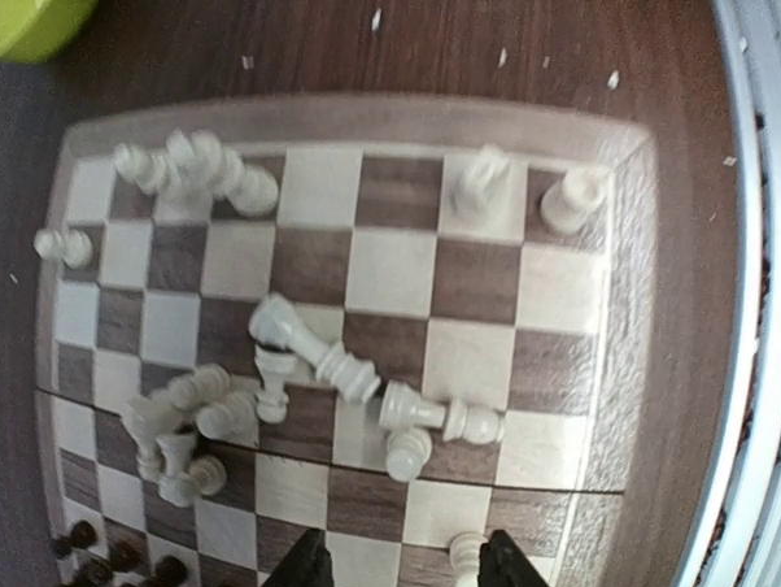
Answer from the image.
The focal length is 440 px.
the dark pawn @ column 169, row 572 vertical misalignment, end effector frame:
Down: 3.4 inches.
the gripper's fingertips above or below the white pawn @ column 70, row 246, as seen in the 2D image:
Below.
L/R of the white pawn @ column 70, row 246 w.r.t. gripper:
Left.
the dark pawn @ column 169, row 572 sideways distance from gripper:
Left: 4.3 inches.
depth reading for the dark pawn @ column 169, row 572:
6.4 inches.
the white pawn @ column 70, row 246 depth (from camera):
6.3 inches.
